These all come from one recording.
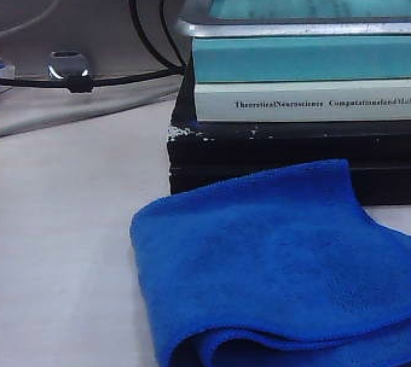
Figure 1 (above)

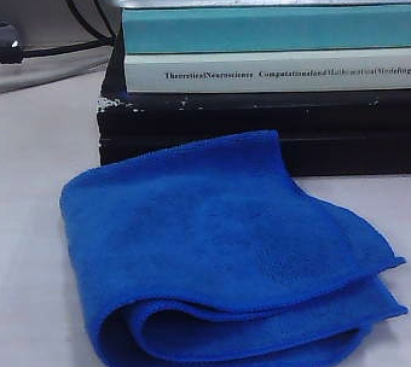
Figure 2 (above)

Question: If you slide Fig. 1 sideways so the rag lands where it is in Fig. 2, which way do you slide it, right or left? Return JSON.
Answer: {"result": "left"}

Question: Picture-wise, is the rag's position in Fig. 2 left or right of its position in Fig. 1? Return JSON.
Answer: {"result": "left"}

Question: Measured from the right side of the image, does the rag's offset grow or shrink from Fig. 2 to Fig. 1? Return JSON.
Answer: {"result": "shrink"}

